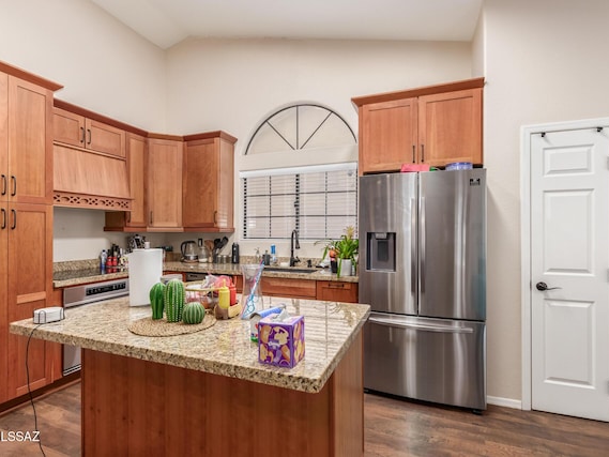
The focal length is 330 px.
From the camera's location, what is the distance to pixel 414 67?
348cm

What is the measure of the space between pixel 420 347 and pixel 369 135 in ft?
6.01

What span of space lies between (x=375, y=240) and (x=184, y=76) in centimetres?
356

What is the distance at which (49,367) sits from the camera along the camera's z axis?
262 cm

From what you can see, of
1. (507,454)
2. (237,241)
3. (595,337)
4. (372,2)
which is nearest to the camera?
(507,454)

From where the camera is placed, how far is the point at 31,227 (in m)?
2.49

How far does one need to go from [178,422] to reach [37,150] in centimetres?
241

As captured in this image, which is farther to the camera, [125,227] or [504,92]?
[125,227]

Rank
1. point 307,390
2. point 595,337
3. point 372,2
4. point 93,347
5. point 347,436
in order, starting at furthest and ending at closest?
point 372,2, point 595,337, point 347,436, point 93,347, point 307,390

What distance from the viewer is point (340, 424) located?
4.45ft

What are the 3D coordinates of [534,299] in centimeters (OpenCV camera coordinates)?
(173, 53, 260)

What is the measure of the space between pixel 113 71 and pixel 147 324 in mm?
3663

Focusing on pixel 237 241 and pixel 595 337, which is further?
pixel 237 241

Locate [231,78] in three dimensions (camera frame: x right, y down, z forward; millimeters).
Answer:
(-944, -1931, 4270)

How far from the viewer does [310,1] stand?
3061mm

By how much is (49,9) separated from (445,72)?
396 cm

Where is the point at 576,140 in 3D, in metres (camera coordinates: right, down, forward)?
(1.95, -0.63, 2.49)

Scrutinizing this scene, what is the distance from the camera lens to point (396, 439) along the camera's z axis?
2.19m

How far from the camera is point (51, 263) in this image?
2.63 m

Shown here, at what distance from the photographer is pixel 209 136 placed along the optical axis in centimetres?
396

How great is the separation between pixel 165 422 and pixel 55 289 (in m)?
1.93

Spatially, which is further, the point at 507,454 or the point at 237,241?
the point at 237,241

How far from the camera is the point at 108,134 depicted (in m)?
3.40
